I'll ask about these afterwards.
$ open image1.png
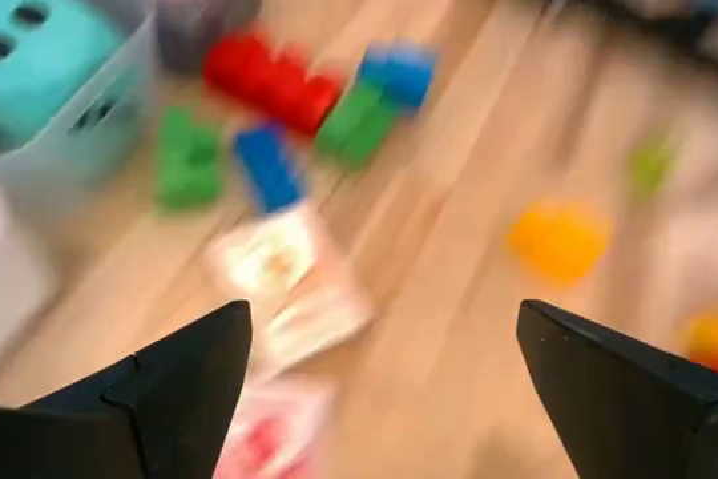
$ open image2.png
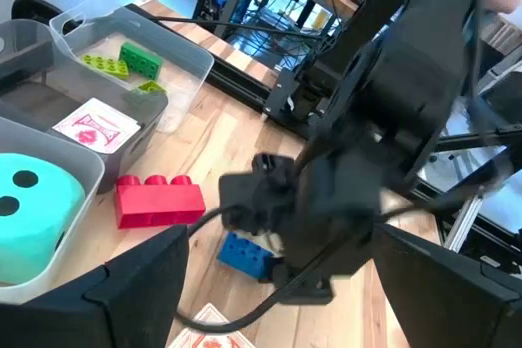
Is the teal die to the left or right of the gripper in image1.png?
left
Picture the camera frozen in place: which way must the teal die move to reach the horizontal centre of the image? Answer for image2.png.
right
